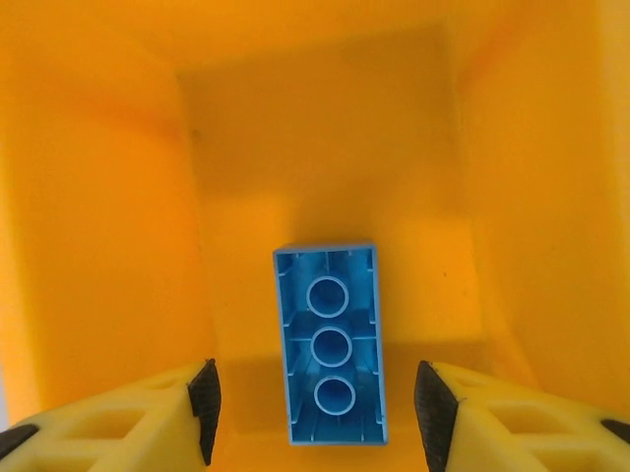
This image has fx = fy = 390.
What's the left-right, up-down, front-back correction to get the jaws on the orange-yellow container at (108, 225)?
60 millimetres left, 27 millimetres up, 32 millimetres forward
How far should the hand move laterally to line up with the blue lego at (329, 339)?
4 millimetres right
tcp to the blue lego at (329, 339) along the approach axis, how far
29 millimetres
